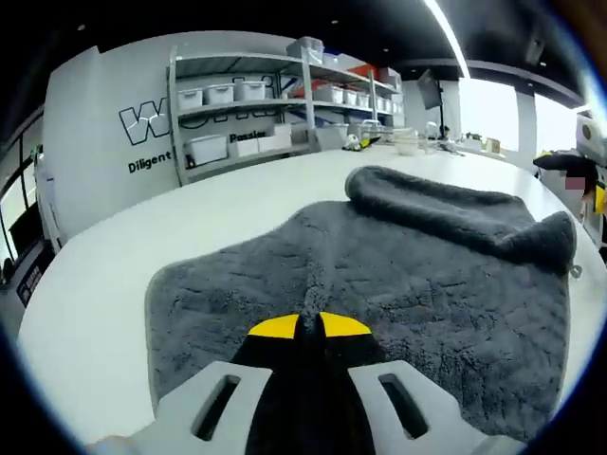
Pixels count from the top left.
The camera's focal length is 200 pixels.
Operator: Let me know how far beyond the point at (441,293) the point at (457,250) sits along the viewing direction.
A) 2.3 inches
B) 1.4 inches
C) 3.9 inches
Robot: B) 1.4 inches
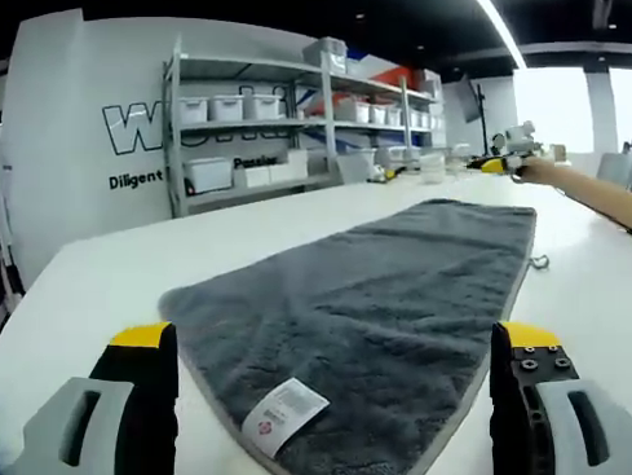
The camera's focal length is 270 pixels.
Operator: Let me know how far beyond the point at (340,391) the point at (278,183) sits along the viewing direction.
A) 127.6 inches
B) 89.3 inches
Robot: B) 89.3 inches
